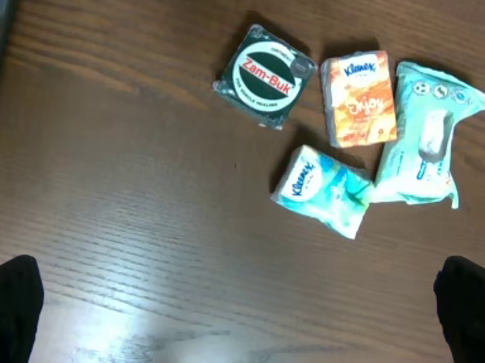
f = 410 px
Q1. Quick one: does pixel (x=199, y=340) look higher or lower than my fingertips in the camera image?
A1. lower

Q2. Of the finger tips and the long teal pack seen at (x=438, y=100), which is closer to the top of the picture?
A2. the long teal pack seen at (x=438, y=100)

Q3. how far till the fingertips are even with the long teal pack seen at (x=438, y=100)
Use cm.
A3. 24.3

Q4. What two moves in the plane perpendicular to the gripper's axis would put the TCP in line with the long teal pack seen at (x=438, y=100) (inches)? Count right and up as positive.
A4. 6.6, -1.9

